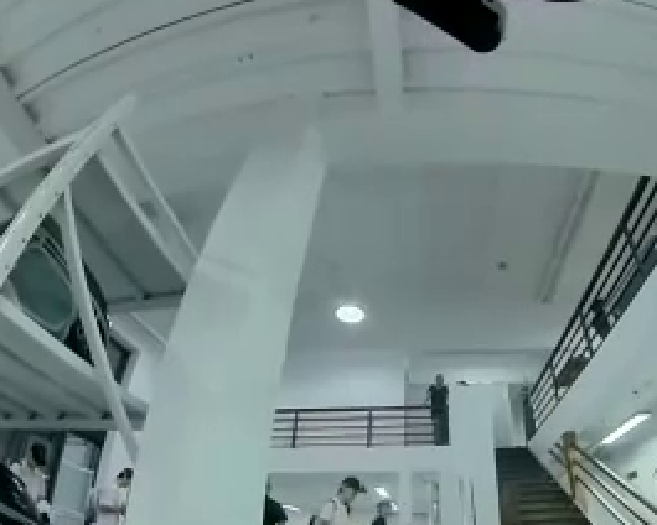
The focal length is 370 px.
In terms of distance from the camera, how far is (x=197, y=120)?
2008 mm

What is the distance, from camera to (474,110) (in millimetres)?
1609

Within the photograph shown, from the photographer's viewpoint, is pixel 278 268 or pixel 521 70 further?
pixel 521 70

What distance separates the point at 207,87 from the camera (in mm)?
2002

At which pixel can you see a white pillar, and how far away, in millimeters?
(211, 387), 833 millimeters

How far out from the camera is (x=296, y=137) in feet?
4.986

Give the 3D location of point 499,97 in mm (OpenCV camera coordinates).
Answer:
(699, -770, 1596)

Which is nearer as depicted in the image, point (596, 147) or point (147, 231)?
point (147, 231)

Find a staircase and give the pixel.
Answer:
(559,523)

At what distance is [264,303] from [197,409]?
343 millimetres

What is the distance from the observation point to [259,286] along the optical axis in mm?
1040

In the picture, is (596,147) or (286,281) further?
(596,147)

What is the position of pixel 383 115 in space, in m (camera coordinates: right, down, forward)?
(0.216, -0.654, 1.709)

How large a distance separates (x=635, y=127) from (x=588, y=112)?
239 millimetres

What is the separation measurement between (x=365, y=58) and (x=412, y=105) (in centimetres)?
33.9

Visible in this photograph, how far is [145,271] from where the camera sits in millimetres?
1400

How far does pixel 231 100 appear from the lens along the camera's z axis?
203.3 cm

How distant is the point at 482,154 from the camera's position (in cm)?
165.2

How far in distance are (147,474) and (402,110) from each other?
1.622 meters
